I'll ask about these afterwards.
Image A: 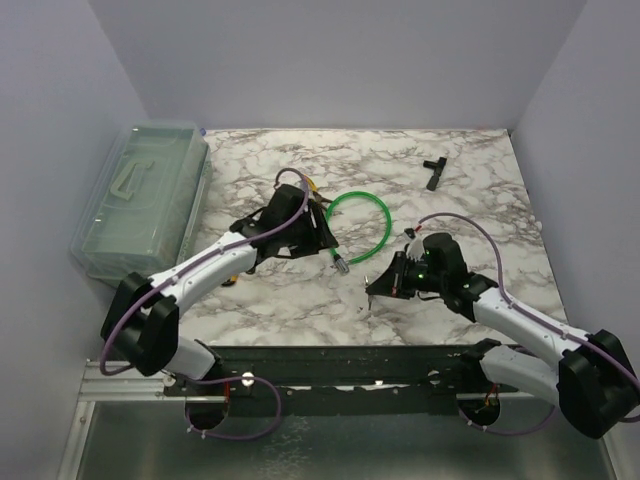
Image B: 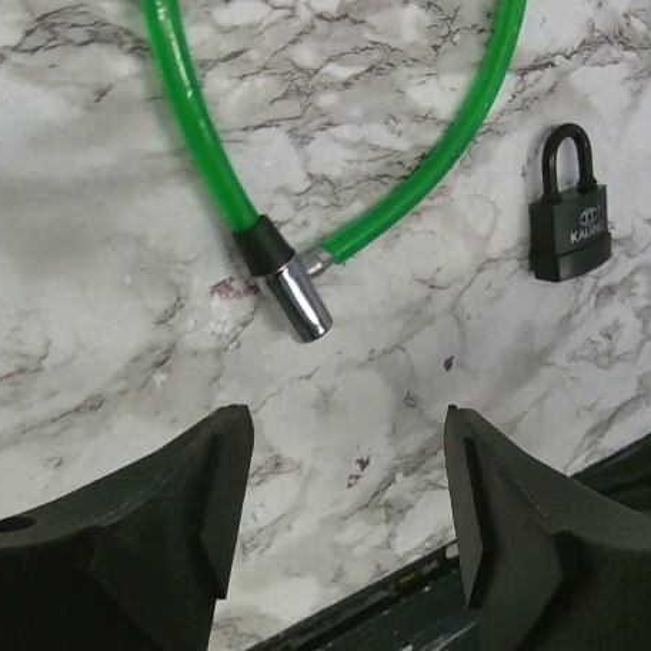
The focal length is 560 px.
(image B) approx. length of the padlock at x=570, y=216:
8.8 cm
